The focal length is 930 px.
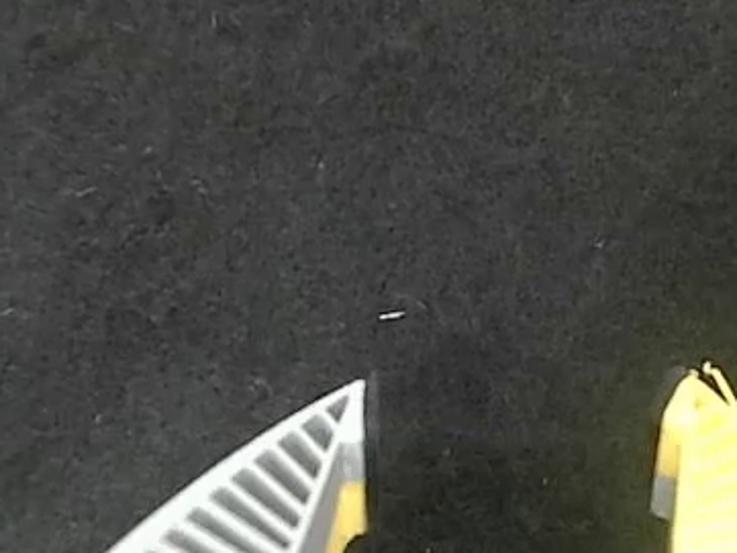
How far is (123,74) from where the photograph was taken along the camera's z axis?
154mm

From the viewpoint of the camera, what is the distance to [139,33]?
0.15 m

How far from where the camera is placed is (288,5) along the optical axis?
0.16 metres

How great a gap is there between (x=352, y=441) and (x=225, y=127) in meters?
0.07

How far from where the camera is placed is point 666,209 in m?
0.17

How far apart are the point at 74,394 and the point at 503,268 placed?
0.07 m

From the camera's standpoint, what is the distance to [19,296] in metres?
0.15

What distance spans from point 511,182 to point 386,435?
0.162ft

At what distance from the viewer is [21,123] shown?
0.495ft

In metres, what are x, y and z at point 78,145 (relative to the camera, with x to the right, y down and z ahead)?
(-0.046, -0.021, 0.152)

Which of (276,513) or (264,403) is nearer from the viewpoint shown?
(276,513)

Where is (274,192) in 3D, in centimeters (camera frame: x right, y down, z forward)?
(-1.6, -1.4, 15.6)

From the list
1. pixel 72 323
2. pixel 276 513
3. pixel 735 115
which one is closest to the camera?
pixel 276 513

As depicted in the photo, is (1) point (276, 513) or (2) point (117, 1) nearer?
(1) point (276, 513)

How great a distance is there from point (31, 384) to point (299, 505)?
0.06 m

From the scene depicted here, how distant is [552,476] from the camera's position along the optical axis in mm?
160

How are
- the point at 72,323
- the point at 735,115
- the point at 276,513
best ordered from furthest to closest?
the point at 735,115, the point at 72,323, the point at 276,513

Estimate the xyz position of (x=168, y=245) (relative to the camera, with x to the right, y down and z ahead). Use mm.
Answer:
(-32, -5, 153)

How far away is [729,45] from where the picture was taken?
173 mm

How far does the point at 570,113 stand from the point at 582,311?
0.04 m

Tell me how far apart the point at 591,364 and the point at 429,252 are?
0.115 feet

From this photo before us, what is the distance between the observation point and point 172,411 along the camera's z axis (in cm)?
15.1

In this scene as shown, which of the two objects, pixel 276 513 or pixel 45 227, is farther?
pixel 45 227
